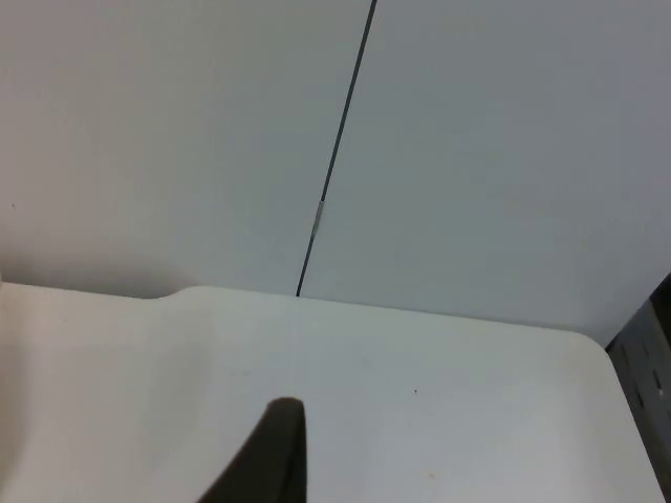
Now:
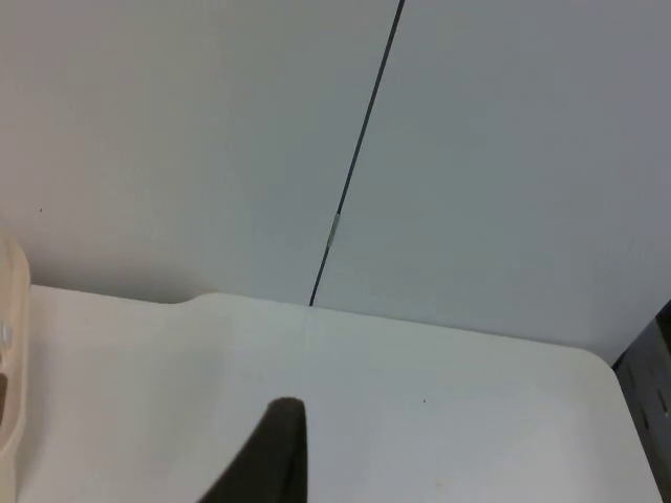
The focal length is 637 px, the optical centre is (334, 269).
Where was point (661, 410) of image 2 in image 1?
[655, 388]
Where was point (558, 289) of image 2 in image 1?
[550, 273]
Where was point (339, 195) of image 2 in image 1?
[322, 182]
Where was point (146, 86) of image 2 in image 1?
[115, 73]
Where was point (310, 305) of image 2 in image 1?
[297, 295]
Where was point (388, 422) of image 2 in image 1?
[379, 414]
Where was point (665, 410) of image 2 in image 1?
[659, 388]
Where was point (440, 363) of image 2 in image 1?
[432, 351]
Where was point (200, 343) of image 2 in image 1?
[185, 338]
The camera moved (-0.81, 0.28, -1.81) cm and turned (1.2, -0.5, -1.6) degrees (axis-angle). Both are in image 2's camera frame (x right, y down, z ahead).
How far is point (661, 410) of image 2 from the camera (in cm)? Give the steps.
Match in image 1: (655, 388)
Lens distortion: small
With the camera's turn undone = (655, 388) rotated by (-1.2, 0.5, 1.6) degrees = (660, 412)
Parallax in y = 412 - 410 = 2 px, too small to triangulate
Depth by eye ~ 116.0 cm
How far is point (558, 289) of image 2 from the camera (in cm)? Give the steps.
Match in image 1: (550, 273)
Lens distortion: small
With the camera's turn undone = (550, 273) rotated by (-1.2, 0.5, 1.6) degrees = (556, 293)
Parallax in y = 293 - 289 = 4 px, too small to triangulate
Depth by eye ~ 72.4 cm
